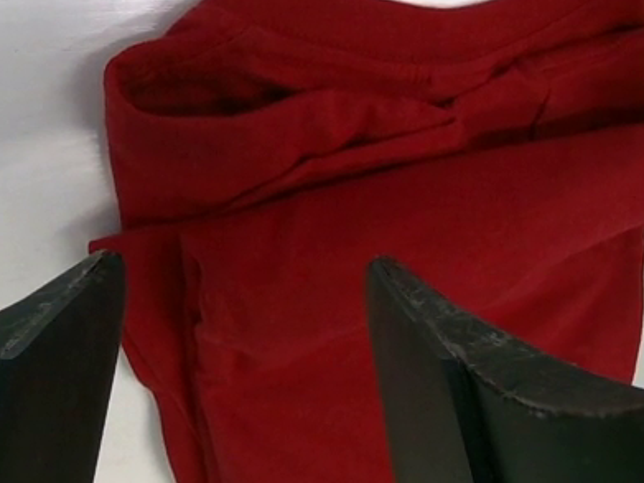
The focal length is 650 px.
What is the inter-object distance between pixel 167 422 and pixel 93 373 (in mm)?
123

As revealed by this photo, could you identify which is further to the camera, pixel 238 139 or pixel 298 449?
pixel 298 449

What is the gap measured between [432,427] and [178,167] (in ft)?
0.364

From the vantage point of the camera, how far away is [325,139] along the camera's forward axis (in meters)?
0.199

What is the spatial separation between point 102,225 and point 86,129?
0.031 metres

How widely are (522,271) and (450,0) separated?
0.317 feet

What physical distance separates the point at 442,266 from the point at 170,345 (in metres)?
0.093

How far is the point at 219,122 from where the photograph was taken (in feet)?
0.566

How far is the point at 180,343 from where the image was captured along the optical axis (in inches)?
8.28

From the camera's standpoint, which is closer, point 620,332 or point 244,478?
point 244,478

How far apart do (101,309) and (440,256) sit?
124 millimetres

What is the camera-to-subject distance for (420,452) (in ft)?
0.324

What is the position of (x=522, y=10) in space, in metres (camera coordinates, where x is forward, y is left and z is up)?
(0.233, -0.072, 0.084)

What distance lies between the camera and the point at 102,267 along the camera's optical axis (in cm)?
12.7

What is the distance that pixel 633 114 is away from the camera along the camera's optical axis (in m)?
0.270

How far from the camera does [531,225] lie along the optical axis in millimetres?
222

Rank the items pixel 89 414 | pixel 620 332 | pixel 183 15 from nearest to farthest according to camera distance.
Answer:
pixel 89 414, pixel 183 15, pixel 620 332

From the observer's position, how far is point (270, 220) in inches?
7.52

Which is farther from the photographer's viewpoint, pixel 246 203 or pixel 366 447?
pixel 366 447

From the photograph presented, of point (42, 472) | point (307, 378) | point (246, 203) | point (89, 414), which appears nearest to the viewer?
point (42, 472)

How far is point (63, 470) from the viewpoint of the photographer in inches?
4.03

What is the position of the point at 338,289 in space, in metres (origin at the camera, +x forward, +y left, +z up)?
(0.200, -0.005, -0.014)

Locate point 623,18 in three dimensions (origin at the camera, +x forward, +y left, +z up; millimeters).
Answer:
(254, -118, 87)
